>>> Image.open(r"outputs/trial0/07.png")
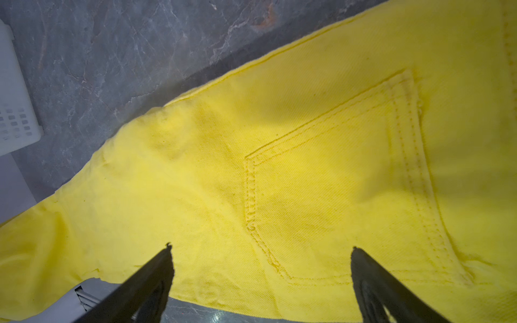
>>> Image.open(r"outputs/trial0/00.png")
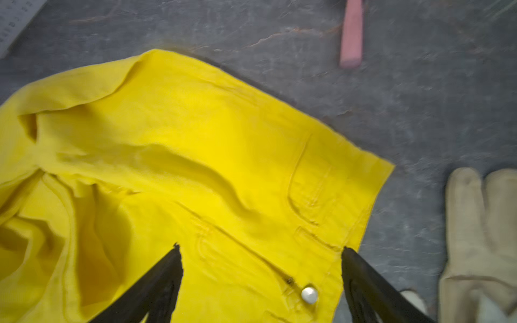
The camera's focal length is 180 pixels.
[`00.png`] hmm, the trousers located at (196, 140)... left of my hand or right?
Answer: Left, no doubt.
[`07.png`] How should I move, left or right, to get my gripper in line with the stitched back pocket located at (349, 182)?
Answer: Right, that's it.
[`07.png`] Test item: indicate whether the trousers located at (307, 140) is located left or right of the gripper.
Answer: It's right for the trousers located at (307, 140).
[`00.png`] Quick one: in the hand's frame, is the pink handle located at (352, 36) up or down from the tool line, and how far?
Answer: It's 11 cm up.
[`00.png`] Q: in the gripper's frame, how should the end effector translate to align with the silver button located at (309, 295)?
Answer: 6 cm right and 14 cm down, roughly.
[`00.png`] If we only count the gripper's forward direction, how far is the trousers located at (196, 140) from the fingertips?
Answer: Roughly 18 cm.
